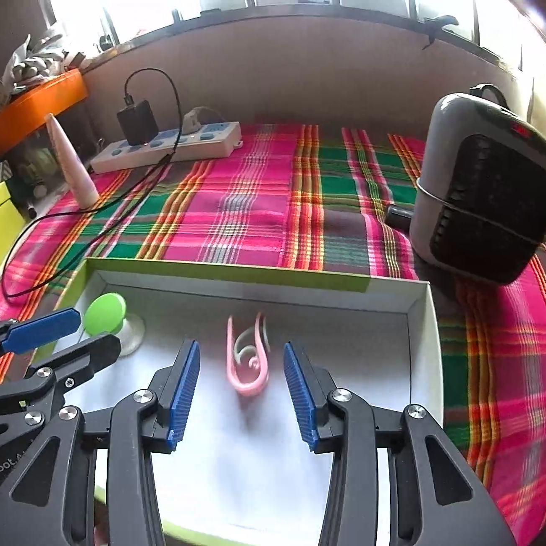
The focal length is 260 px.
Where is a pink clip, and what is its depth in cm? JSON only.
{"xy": [246, 385], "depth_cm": 12.3}
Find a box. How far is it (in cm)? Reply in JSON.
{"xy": [242, 478], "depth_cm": 10.8}
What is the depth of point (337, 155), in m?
0.278
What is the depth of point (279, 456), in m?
0.113
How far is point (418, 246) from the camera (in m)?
0.158
